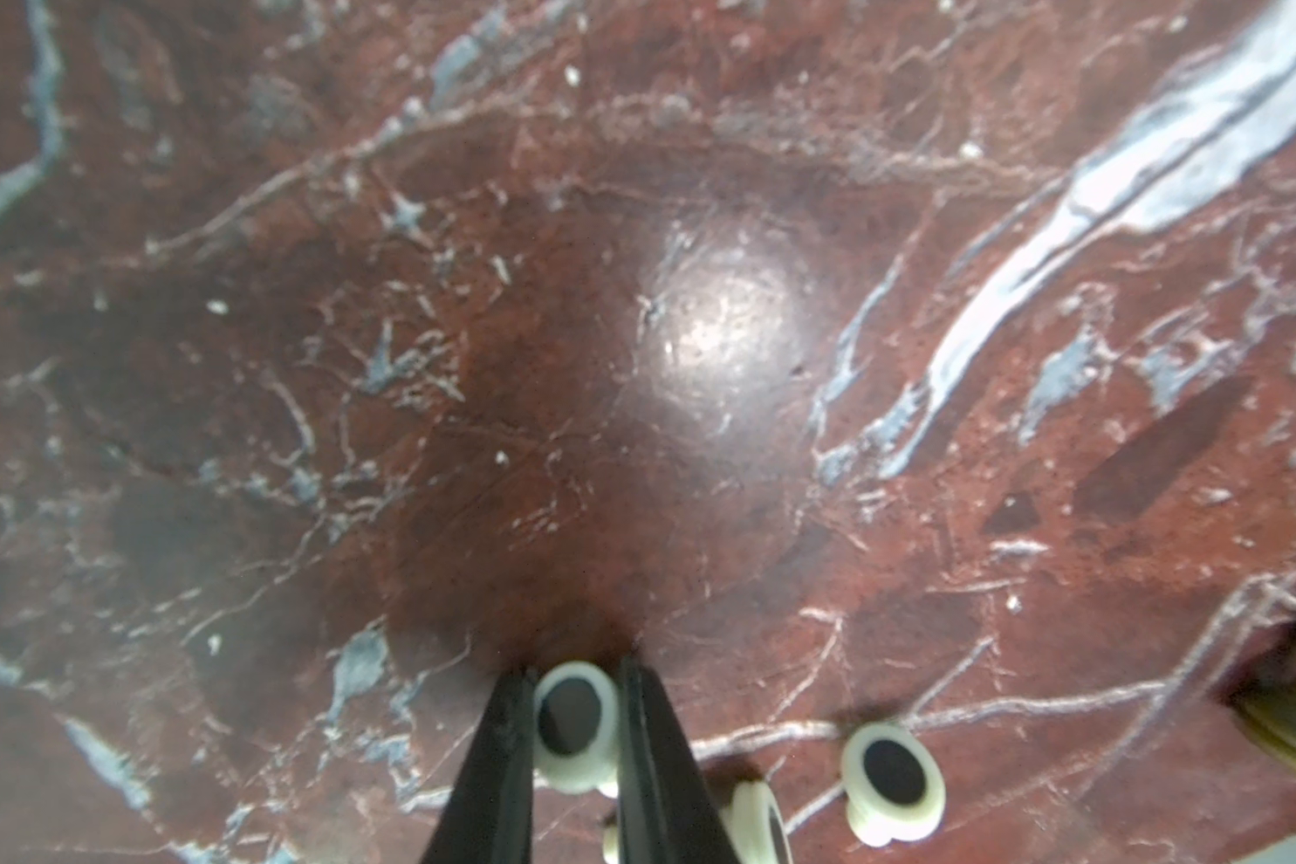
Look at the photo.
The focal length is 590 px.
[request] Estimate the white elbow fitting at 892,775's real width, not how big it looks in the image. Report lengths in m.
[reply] 0.016m
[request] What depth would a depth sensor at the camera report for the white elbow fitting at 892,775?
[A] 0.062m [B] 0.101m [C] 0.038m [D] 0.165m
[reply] [B]
